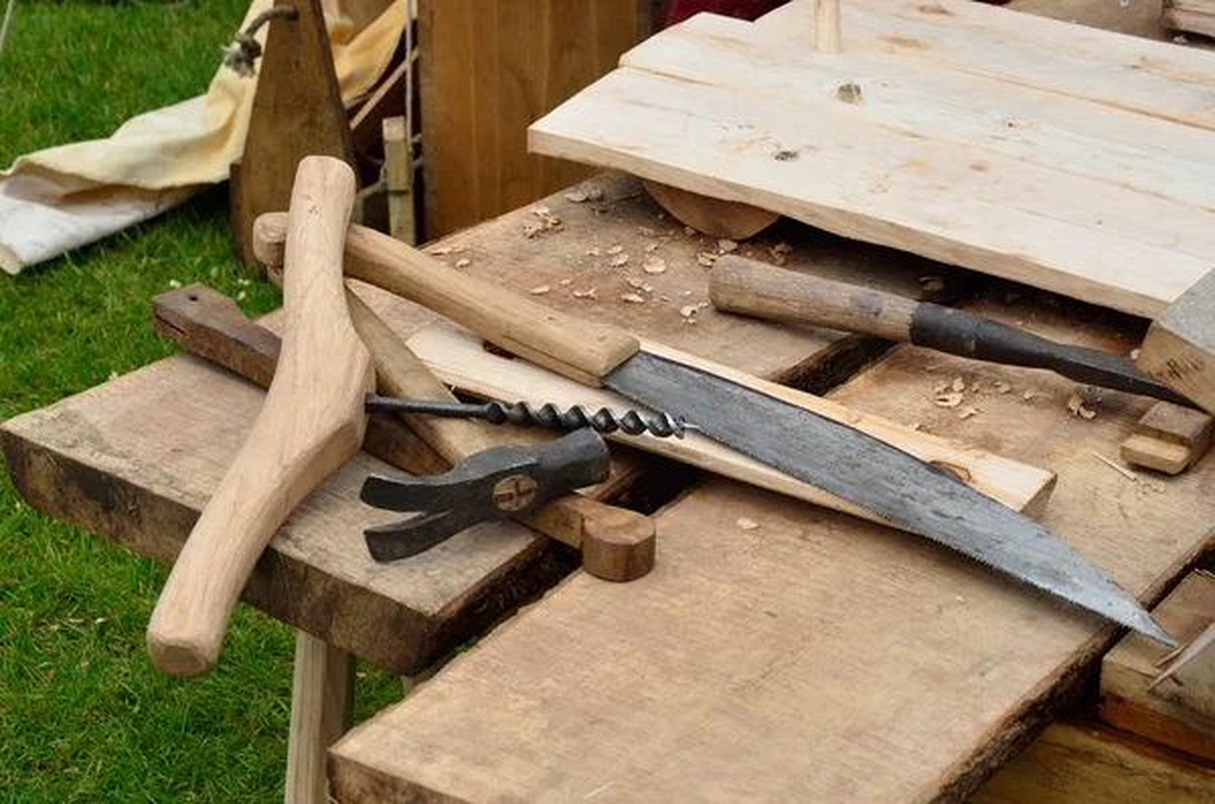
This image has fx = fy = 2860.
Prompt: how long is the thing, the twisted metal drill bit
Response: 0.2 metres

Prompt: how long is the thing, the metal tool blade at 879,483
Response: 0.4 metres

Prompt: how long is the thing, the chisel
Response: 0.3 metres

Prompt: So how far is the twisted metal drill bit at 537,414 from the metal tool blade at 879,483?
Response: 0.2 metres

Prompt: How about the metal tool blade at 879,483, does it exceed 0.06 metres across?
Response: no

